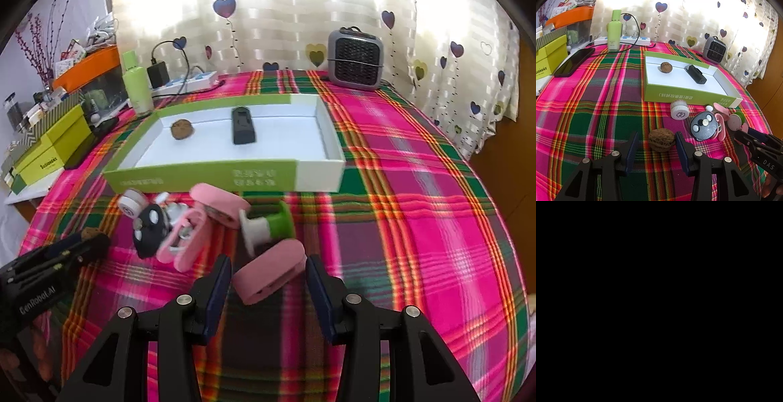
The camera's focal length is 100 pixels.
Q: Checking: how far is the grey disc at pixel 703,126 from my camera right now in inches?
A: Approximately 5.4 inches.
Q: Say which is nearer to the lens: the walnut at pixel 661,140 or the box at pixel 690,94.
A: The walnut is closest.
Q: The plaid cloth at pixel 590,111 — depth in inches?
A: Around 5.1 inches.
